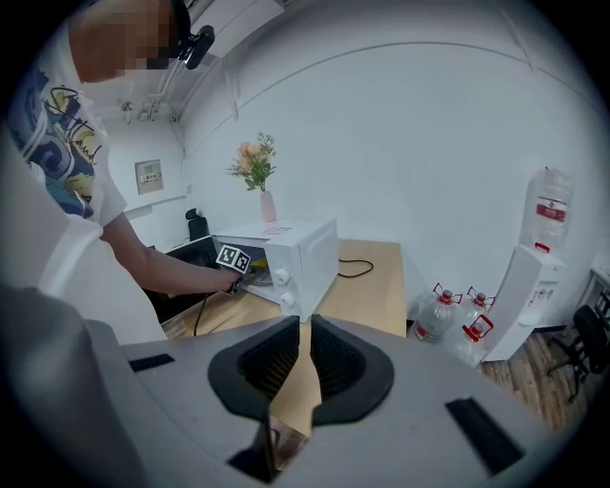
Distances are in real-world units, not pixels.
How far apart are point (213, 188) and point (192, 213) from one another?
2.482 ft

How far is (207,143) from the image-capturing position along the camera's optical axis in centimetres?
149.3

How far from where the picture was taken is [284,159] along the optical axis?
1043mm

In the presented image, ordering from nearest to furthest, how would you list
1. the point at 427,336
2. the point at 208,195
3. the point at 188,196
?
the point at 427,336
the point at 208,195
the point at 188,196

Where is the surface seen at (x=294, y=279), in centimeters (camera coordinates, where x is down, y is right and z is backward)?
(8.5, -2.8, -33.1)

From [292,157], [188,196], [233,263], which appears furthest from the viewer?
[188,196]

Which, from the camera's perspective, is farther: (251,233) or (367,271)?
(367,271)

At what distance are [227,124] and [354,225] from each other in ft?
5.698

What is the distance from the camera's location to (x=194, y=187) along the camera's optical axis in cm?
192.6

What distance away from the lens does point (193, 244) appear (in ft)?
1.517

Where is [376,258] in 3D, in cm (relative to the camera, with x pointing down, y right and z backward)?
(7.8, 35.6, -69.4)

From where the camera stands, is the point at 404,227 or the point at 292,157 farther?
the point at 292,157

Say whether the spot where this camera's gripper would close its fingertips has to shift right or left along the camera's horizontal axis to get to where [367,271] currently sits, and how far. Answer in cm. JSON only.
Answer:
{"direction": "right", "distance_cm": 27.8}

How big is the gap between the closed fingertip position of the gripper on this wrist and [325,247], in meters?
0.353

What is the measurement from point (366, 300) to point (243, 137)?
5.467 ft

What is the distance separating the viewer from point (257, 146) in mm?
398

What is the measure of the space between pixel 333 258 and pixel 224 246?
0.384m

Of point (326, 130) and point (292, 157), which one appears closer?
point (326, 130)

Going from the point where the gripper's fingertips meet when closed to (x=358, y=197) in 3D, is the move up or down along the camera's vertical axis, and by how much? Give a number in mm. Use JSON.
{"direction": "up", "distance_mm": 347}

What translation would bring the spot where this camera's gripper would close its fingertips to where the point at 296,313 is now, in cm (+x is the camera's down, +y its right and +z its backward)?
(13.8, -1.8, -26.7)

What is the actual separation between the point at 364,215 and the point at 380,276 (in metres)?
0.470

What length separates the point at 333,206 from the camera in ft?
3.222

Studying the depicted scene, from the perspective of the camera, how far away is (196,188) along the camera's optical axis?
74.88 inches

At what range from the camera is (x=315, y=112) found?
813 millimetres

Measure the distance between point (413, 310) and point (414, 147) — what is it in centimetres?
110.6

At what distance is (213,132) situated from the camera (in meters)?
1.376

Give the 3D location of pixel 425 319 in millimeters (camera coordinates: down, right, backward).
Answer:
(490, 766, -709)
